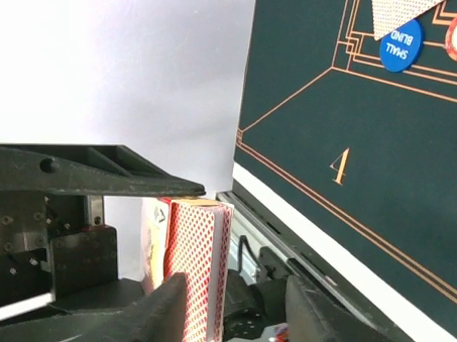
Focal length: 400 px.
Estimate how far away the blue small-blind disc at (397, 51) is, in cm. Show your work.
True size: about 4.5 cm
Edges: (381, 61), (423, 36)
Size in the image = sqrt((423 - 381)^2 + (61 - 36)^2) = 49 px
Depth = focal length * true size / size in the image = 400 * 4.5 / 49 = 36.7 cm
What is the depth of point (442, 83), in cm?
34.2
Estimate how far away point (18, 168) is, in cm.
19.7
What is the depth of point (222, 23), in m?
0.630
